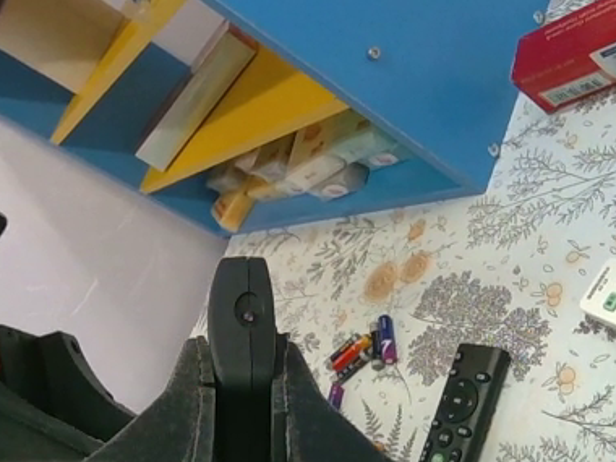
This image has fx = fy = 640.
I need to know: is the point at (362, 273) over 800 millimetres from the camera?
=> no
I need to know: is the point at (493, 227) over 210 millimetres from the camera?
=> yes
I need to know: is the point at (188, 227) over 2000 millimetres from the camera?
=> no
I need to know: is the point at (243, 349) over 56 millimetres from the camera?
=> yes
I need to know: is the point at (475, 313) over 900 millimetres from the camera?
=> no
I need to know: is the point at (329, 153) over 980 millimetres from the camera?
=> no
